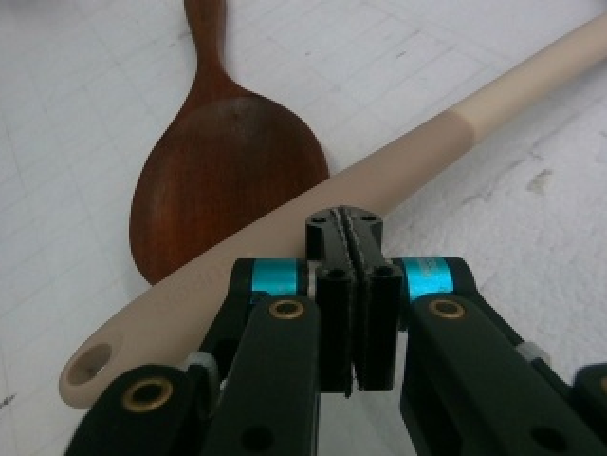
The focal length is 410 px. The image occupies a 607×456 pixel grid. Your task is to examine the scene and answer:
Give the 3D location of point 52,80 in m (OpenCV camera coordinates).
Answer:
(-0.151, -0.088, 0.244)

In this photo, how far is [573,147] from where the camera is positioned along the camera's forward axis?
135 mm

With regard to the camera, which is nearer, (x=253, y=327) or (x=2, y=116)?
(x=253, y=327)

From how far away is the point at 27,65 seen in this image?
263mm

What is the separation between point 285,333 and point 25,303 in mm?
143

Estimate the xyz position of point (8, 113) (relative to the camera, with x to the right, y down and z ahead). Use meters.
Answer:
(-0.173, -0.067, 0.238)

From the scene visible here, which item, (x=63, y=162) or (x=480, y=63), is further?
(x=63, y=162)

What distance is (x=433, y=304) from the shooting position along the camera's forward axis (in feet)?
0.228

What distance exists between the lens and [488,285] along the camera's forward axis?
0.388ft

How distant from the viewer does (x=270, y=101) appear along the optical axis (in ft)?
0.528

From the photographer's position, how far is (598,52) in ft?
0.435

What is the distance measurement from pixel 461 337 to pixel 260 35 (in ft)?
0.647

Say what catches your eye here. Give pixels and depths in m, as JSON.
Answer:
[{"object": "paddle", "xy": [220, 160], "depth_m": 0.152}]

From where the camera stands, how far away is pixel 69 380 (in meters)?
0.087

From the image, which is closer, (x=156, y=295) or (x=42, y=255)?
(x=156, y=295)

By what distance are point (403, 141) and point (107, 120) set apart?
0.165m

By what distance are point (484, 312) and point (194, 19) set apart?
20.7cm

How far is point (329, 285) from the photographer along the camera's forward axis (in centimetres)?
7.3
